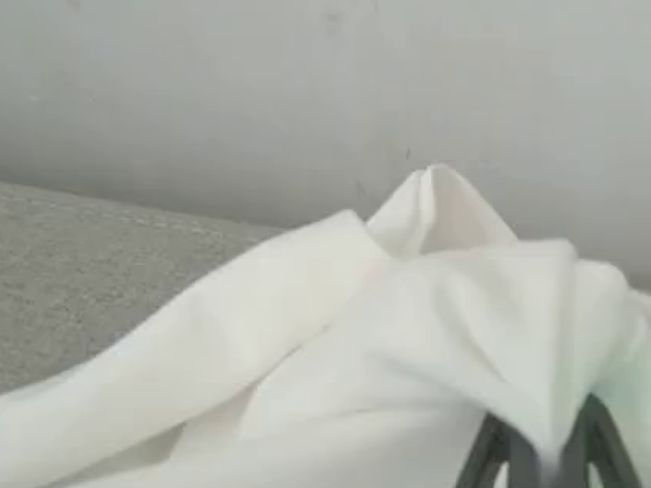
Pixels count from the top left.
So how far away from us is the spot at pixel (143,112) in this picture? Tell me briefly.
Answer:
Maybe 34.8 centimeters.
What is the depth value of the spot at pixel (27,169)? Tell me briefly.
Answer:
The depth is 41.6 centimeters.
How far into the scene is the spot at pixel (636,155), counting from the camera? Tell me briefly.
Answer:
Somewhere near 26.1 centimeters.
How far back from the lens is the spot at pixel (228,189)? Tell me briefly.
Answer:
37.1 centimeters.
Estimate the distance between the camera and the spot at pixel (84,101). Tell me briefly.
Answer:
Roughly 35.5 centimeters.
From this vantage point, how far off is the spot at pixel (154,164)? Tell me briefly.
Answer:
37.5 centimeters.
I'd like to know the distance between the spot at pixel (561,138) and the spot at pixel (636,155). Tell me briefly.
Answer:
I'd say 2.8 centimeters.
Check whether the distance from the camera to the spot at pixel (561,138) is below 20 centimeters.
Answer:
nope
